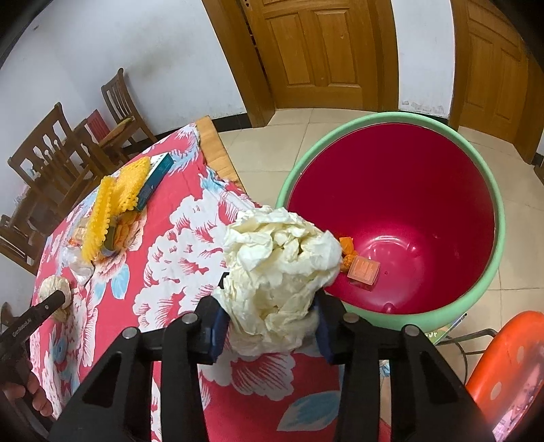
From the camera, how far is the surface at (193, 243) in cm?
approx. 16.3 centimetres
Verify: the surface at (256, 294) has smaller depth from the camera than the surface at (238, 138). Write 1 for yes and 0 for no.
1
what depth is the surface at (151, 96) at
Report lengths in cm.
approx. 129.1 centimetres
